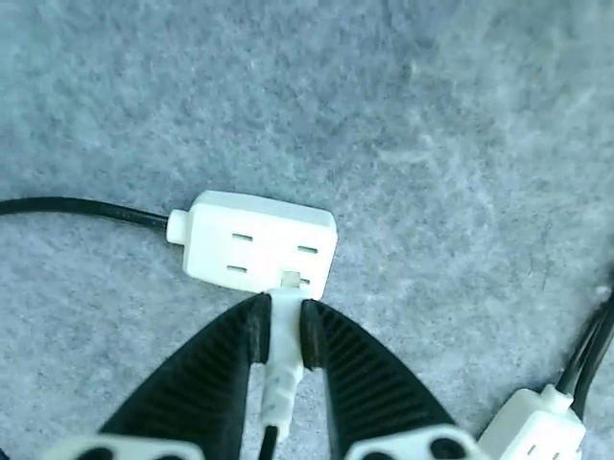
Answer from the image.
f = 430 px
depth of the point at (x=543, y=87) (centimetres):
13.7
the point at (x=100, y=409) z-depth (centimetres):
19.5
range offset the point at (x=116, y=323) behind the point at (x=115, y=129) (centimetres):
3.2
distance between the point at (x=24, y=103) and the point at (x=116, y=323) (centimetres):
8.6
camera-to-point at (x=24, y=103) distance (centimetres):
13.7
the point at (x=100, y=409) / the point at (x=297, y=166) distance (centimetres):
14.5
